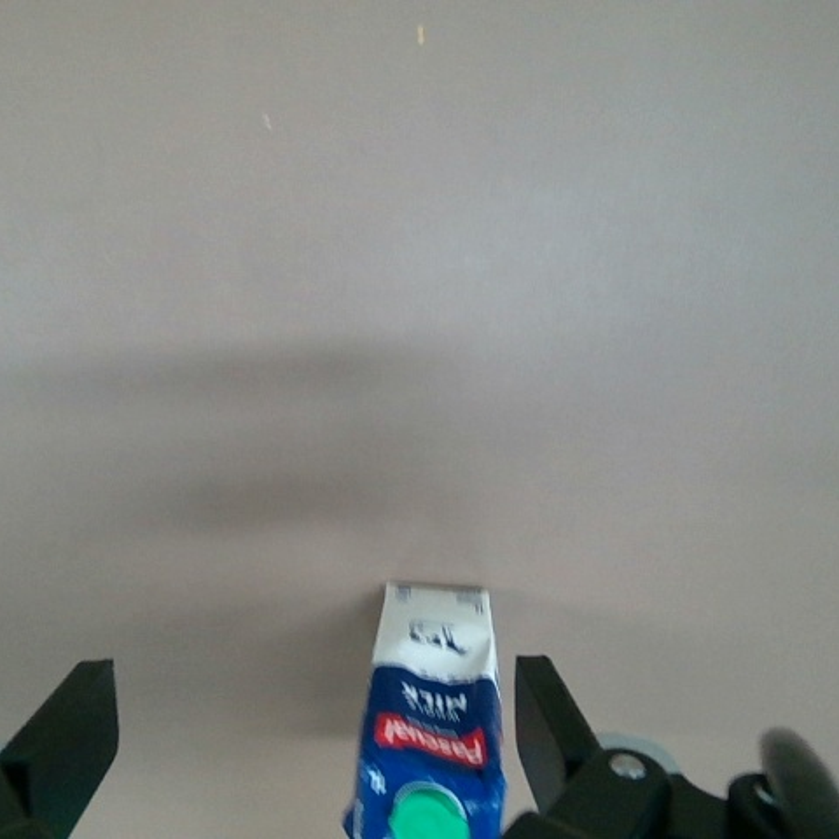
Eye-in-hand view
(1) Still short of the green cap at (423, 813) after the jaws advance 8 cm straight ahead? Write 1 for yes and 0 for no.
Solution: 1
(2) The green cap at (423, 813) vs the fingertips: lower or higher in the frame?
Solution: Lower.
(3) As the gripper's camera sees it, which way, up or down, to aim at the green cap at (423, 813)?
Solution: Down.
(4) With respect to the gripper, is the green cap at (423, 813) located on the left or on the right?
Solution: Right.
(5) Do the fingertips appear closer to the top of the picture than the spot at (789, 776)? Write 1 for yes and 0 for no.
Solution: 1.
